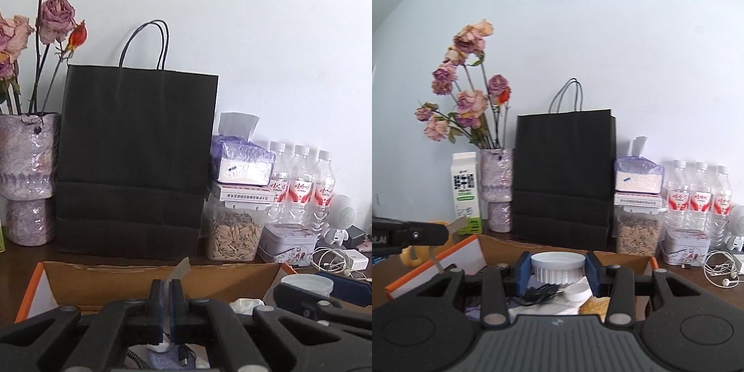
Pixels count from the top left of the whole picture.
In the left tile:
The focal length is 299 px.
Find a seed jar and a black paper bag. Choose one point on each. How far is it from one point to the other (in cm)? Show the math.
Seed jar: pixel (233, 233), depth ≈ 52.7 cm
Black paper bag: pixel (135, 163), depth ≈ 48.7 cm
Gap across the image ≈ 20.8 cm
Depth gap = 52.7 - 48.7 = 4.0 cm
Straight-line distance = sqrt(gap across the image^2 + depth gap^2) = sqrt(20.8^2 + 4.0^2) = 21.2 cm
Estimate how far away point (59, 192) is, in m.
0.490
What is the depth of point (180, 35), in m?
0.514
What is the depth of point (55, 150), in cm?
48.7
